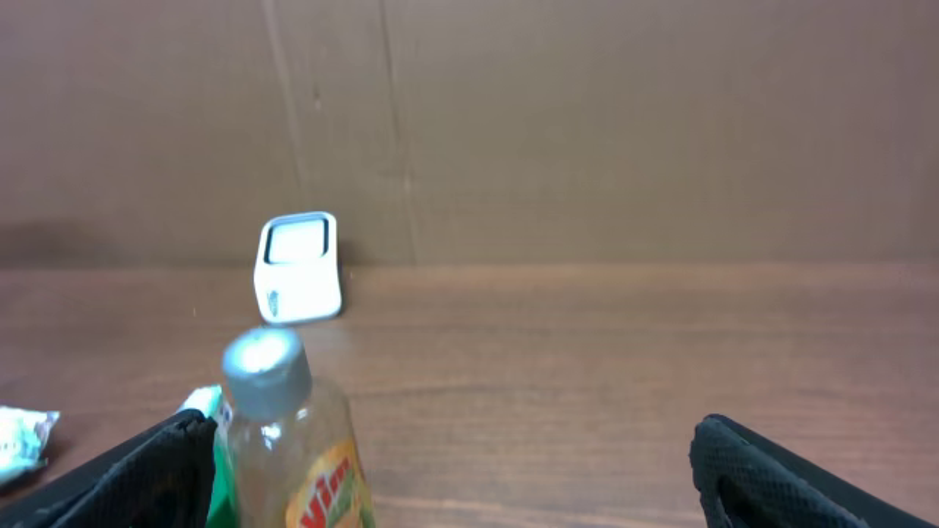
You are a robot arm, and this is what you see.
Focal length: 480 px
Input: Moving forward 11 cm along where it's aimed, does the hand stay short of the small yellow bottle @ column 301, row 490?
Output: no
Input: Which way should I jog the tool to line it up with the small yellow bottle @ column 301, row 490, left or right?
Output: left
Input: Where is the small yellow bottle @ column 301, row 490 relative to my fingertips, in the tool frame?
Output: left by 6.8 cm, then down by 9.7 cm, then forward by 6.6 cm
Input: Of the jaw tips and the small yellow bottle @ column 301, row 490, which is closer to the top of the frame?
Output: the jaw tips
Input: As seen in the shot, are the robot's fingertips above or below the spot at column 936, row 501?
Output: above
